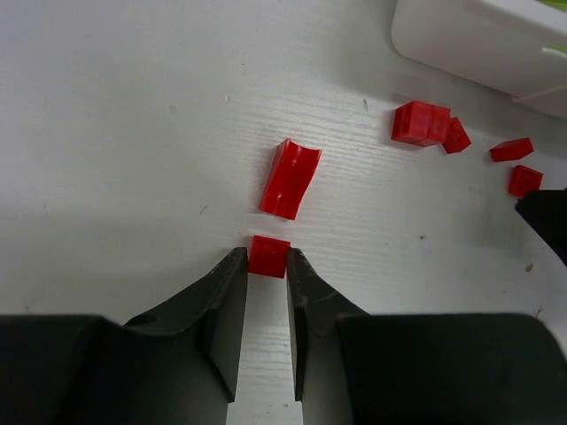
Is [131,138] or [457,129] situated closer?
[131,138]

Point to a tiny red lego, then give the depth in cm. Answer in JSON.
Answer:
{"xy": [268, 255], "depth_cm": 14.9}

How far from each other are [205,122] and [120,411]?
0.128 metres

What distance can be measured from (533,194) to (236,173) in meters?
0.138

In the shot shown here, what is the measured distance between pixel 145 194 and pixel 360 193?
0.098 m

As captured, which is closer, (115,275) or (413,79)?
(115,275)

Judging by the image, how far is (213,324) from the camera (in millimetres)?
78

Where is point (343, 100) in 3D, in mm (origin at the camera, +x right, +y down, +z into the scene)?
(27, -56, 164)

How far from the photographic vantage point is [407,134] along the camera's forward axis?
0.157 meters

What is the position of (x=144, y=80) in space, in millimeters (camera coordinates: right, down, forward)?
(-59, -58, 145)

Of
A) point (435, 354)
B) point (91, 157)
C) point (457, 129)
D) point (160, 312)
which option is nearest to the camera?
point (435, 354)

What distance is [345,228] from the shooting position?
0.550 feet

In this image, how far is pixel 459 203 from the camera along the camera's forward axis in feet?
0.592

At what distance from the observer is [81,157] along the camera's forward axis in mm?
141

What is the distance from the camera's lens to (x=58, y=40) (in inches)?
5.42

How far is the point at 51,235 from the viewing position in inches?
5.53

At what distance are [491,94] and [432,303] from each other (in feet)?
0.375

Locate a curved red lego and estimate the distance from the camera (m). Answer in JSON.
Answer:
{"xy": [290, 177], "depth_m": 0.148}

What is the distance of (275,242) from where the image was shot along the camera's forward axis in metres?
0.151
